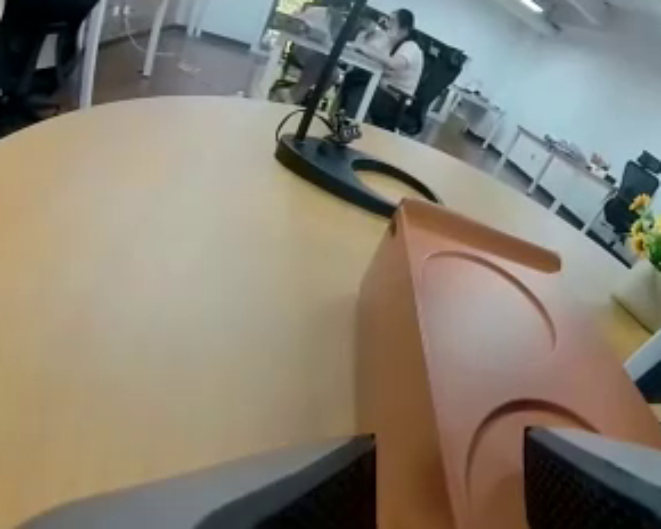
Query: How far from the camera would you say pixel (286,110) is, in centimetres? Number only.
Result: 51.4
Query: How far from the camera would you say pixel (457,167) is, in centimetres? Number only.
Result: 61.4
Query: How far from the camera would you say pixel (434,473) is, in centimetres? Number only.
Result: 8.3
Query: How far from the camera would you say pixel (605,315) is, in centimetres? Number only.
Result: 31.9
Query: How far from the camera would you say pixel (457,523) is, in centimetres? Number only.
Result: 6.9
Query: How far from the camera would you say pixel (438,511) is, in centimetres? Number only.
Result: 7.6
